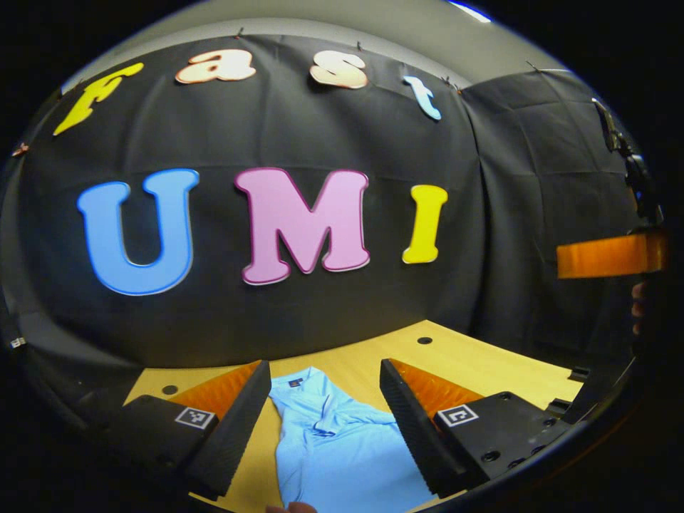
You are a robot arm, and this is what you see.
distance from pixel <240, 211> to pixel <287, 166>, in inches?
6.3 inches.
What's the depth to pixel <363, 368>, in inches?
22.7 inches.
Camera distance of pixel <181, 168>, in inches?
14.5 inches.
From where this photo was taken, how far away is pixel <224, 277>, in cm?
47.0 centimetres.
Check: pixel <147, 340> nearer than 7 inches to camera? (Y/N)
N.
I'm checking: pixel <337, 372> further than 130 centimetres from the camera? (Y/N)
N.
